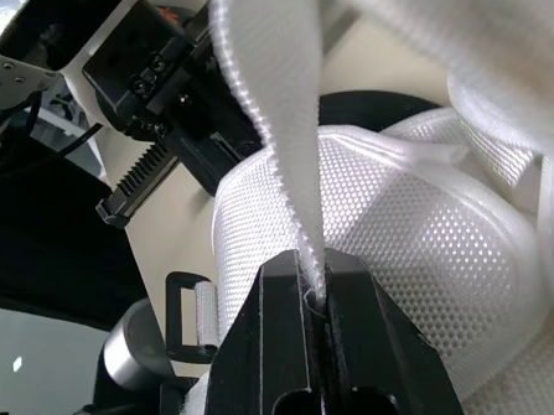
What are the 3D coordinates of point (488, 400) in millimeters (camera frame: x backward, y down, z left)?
(-81, 33, -36)

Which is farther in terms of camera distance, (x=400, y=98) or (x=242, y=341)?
(x=400, y=98)

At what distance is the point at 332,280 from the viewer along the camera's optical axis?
0.081m

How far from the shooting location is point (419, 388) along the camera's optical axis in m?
0.060

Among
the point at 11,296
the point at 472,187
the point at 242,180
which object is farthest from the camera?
the point at 11,296

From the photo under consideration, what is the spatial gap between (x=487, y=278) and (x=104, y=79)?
14.2 centimetres

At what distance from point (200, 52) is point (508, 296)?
13.0 centimetres

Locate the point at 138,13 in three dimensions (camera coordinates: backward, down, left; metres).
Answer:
(-0.163, -0.064, 0.046)

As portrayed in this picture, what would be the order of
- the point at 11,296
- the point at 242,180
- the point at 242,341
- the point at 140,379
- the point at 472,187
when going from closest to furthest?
the point at 242,341 → the point at 472,187 → the point at 242,180 → the point at 140,379 → the point at 11,296

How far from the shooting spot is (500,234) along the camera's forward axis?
88 millimetres

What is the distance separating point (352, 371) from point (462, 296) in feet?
0.115

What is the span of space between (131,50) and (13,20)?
0.125 ft

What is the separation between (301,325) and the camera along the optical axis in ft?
0.222

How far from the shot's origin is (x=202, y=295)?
15.7 cm

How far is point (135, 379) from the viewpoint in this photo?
1.253 feet

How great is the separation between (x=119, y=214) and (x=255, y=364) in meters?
0.164

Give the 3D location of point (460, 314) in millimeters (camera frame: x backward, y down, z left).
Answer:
(-85, 19, -33)

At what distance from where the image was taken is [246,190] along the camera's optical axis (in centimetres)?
13.7

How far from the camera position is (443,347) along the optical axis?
0.276ft

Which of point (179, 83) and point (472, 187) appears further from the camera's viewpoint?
point (179, 83)

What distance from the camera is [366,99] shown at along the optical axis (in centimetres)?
17.3

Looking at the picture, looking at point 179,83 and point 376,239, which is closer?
point 376,239

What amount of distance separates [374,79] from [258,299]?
0.141m
